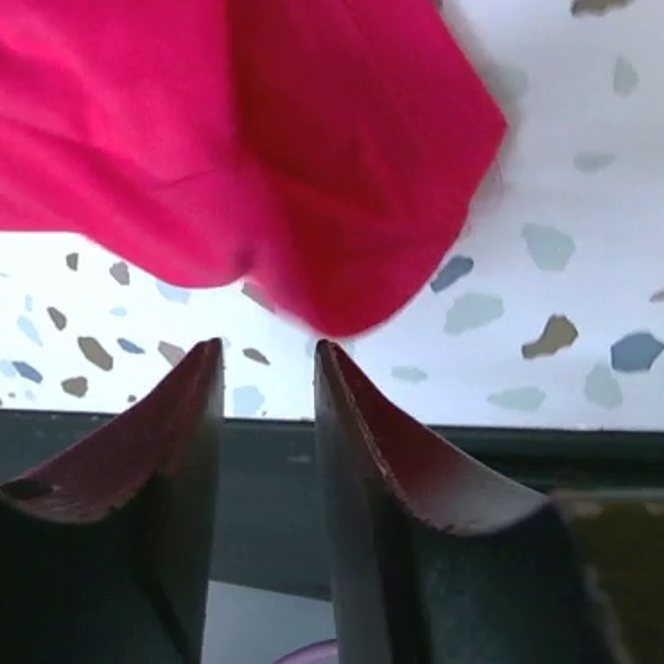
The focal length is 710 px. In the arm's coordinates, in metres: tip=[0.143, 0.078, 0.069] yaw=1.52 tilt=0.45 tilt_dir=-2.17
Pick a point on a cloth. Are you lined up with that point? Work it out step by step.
Cloth: at (160, 40)
Going straight down, the gripper lands at: (337, 231)
Offset right in the image ≈ -0.048 m
Offset up in the image ≈ 0.044 m
Image right, in the arm's axes = (cos(yaw), sin(yaw)) = (cos(1.52), sin(1.52)) = (0.051, 0.999)
Image up, in the arm's axes = (-sin(yaw), cos(yaw)) = (-0.999, 0.051)
Move = offset right * image right + offset up * image up = -0.048 * (0.051, 0.999) + 0.044 * (-0.999, 0.051) = (-0.046, -0.046) m
New position = tip + move = (0.143, 0.078) + (-0.046, -0.046) = (0.097, 0.032) m
Distance to move = sqrt((-0.046)^2 + (-0.046)^2) = 0.065 m
Lined up (within 0.02 m)? 0.065 >= 0.02, so no
